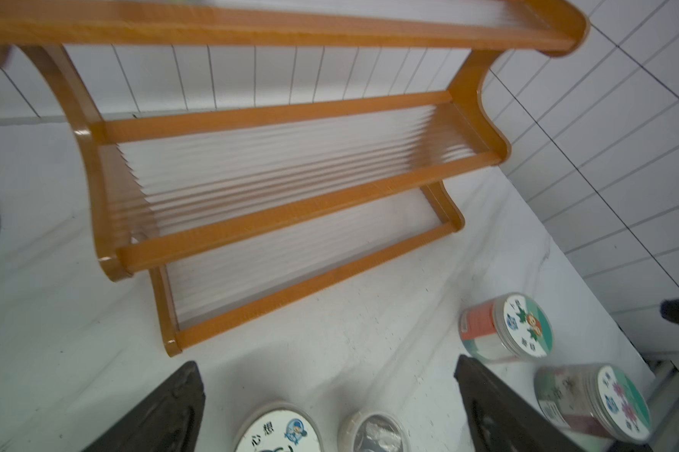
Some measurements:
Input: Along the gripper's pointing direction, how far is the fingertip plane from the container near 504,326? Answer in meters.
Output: 0.182 meters
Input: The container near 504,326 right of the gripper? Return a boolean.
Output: True
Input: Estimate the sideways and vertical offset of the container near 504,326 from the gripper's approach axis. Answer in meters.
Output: Right: 0.235 meters / down: 0.177 meters
